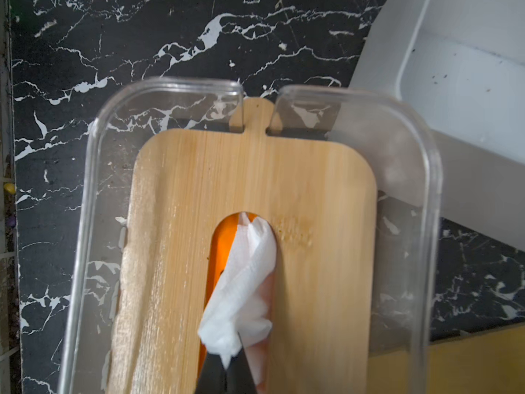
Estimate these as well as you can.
Depth-wise, along the approach, the slotted wooden lid located at (323,246) lies in front of the fingers by 2.3 cm.
I need to move sideways to line up with the slotted wooden lid located at (323,246), and the move is 4.0 cm to the right.
The tool-frame vertical offset from the gripper line to the slotted wooden lid located at (323,246) comes out to 2.6 cm up.
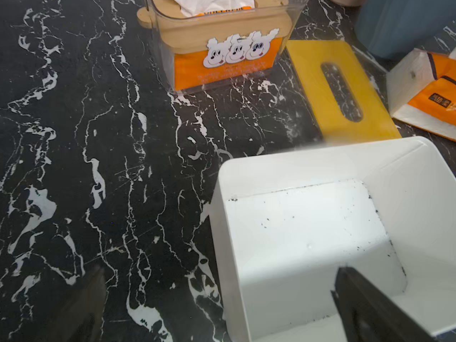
Depth-wise, along the approach, the open-topped white tissue box located at (444,232) lies in front of the fingers by 9.7 cm.
I need to move sideways to line up with the open-topped white tissue box located at (444,232), and the move is 20.0 cm to the right.
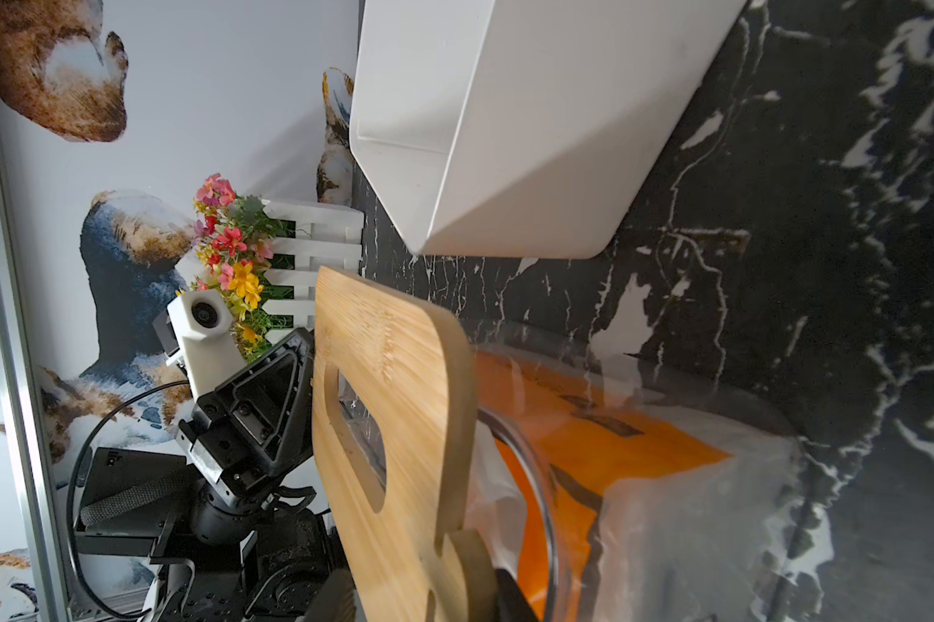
Depth-wise, along the approach, the white bin located at (548,117) lies in front of the fingers by 9.3 cm.
I need to move sideways to line up with the white bin located at (548,117), and the move is 4.1 cm to the right.
